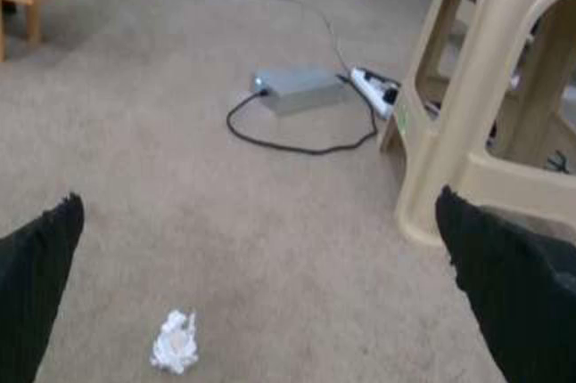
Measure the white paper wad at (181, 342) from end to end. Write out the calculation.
Physical span ≈ 5.5 cm
Edges: (155, 338), (197, 346)
Apparent span = √((197 − 155)² + (346 − 338)²) = 43 px
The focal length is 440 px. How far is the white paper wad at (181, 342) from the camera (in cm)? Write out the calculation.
Depth = focal length × physical span / apparent span = 440 × 5.5 / 43 = 56.3 cm
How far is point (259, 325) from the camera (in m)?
0.648
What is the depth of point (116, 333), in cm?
60.4
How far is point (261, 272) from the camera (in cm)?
72.7
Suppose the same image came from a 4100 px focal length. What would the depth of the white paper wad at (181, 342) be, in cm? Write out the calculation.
Depth = focal length × physical span / apparent span = 4100 × 5.5 / 43 = 524.4 cm
